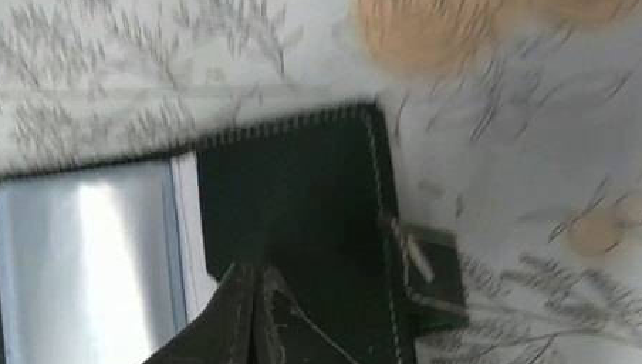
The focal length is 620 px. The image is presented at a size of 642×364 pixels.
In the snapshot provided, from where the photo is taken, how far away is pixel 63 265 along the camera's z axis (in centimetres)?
20.2

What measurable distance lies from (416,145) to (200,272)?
0.076 m

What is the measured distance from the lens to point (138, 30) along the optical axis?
208mm

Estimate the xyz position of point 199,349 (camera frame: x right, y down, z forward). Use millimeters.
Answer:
(-18, 25, 89)

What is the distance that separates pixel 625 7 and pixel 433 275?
0.084 m

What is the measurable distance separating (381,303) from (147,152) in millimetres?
95

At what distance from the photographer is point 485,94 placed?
0.175m

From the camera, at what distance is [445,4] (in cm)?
17.9

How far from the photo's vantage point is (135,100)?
0.207m

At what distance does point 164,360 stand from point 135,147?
0.134 m

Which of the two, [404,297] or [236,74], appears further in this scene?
[236,74]

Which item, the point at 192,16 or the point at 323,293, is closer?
the point at 323,293

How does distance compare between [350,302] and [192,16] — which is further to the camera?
[192,16]

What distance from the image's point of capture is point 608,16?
16.7 cm

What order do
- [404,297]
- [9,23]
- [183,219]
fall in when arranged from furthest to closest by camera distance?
1. [9,23]
2. [183,219]
3. [404,297]

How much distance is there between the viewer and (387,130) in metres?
0.182

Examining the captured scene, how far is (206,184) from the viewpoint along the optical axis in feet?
0.615

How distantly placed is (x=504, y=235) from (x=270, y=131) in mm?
73

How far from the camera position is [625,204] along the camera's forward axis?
0.164 metres

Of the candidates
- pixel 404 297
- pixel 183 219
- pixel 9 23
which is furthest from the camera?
pixel 9 23

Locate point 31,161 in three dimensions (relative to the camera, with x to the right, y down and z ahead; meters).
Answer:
(-0.108, -0.008, 0.219)

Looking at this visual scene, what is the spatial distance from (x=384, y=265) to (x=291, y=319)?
64 millimetres

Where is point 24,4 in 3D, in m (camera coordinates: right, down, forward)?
(-0.112, -0.067, 0.224)
